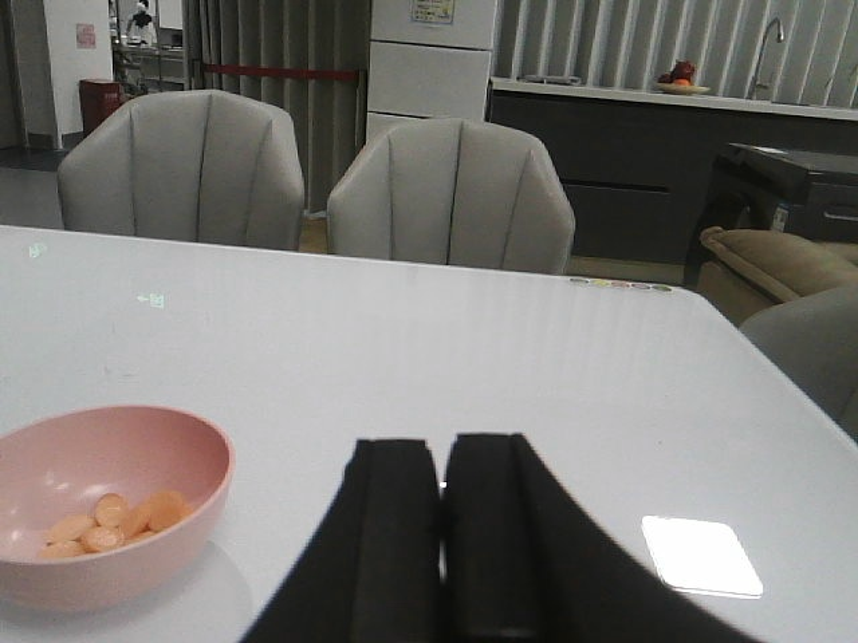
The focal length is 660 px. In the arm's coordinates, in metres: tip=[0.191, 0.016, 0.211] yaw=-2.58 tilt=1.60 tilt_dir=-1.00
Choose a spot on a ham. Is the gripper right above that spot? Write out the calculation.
Ham: at (106, 520)
Spot straight below the gripper: below the picture
Offset right in the picture ≈ -0.176 m
Offset up in the picture ≈ 0.207 m
Picture right, in the arm's axes = (cos(yaw), sin(yaw)) = (cos(-2.58), sin(-2.58)) = (-0.846, -0.533)
Picture up, in the arm's axes = (-sin(yaw), cos(yaw)) = (0.533, -0.846)
Move = offset right * picture right + offset up * picture up = -0.176 * (-0.846, -0.533) + 0.207 * (0.533, -0.846) = (0.259, -0.081) m
Goal = tip + move = (0.191, 0.016) + (0.259, -0.081) = (0.450, -0.065) m
Length of the move = sqrt(0.259^2 + (-0.081)^2) = 0.271 m
Lined up (within 0.02 m)? 0.271 >= 0.02, so no
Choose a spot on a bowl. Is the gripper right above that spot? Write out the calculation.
Bowl: at (201, 516)
Spot straight below the gripper: below the picture
Offset right in the picture ≈ -0.106 m
Offset up in the picture ≈ 0.162 m
Picture right, in the arm's axes = (cos(yaw), sin(yaw)) = (cos(-2.58), sin(-2.58)) = (-0.846, -0.533)
Picture up, in the arm's axes = (-sin(yaw), cos(yaw)) = (0.533, -0.846)
Move = offset right * picture right + offset up * picture up = -0.106 * (-0.846, -0.533) + 0.162 * (0.533, -0.846) = (0.176, -0.081) m
Goal = tip + move = (0.191, 0.016) + (0.176, -0.081) = (0.367, -0.065) m
Length of the move = sqrt(0.176^2 + (-0.081)^2) = 0.194 m
Lined up (within 0.02 m)? 0.194 >= 0.02, so no
